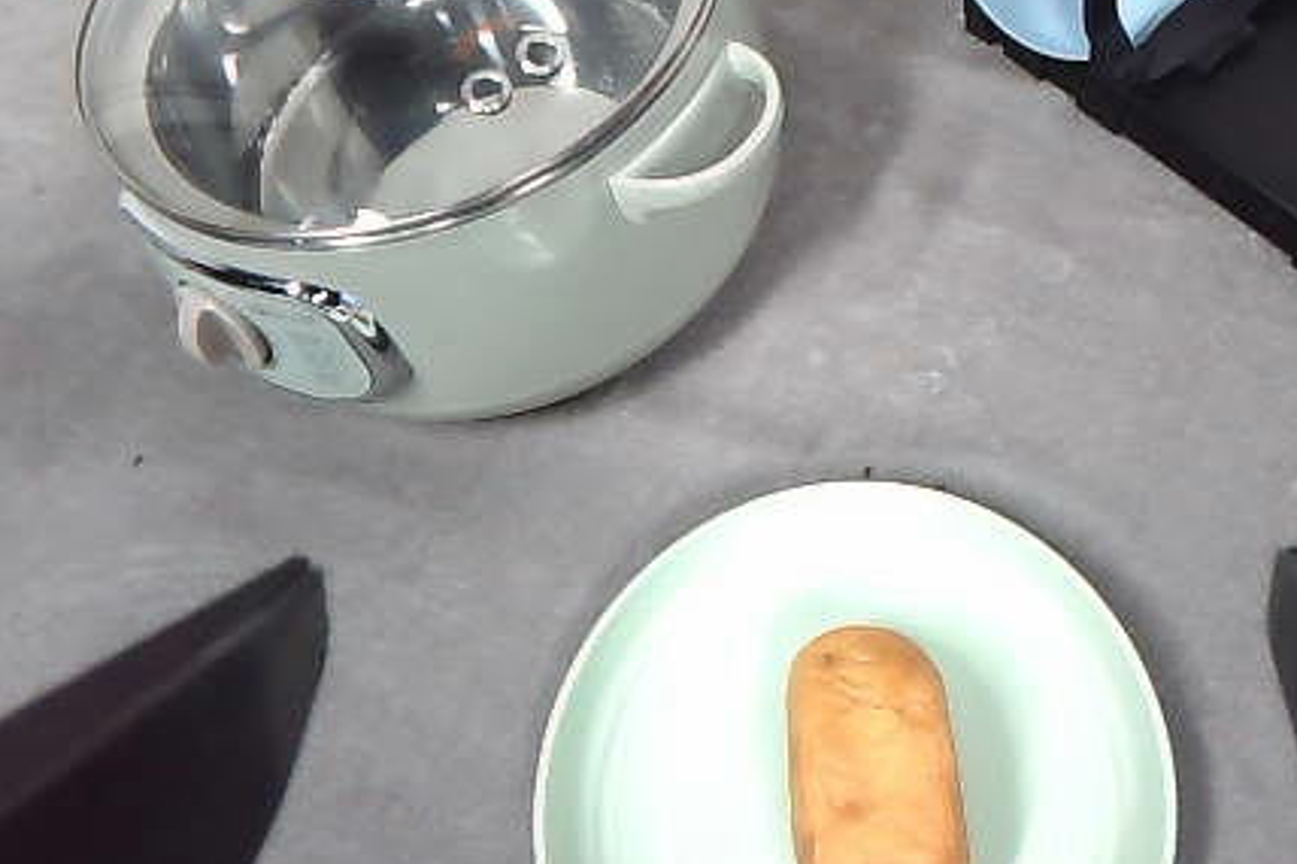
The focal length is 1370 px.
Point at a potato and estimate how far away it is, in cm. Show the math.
Position in the image: (871, 741)
Opposite edges: (792, 792), (958, 774)
Apparent span = √((958 − 792)² + (792 − 774)²) = 167 px
Actual span ≈ 4.9 cm
Distance from the camera = focal length × actual span / apparent span = 1370 × 4.9 / 167 = 40.2 cm
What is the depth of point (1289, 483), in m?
0.489
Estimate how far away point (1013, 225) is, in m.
0.570
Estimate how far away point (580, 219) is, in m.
0.460
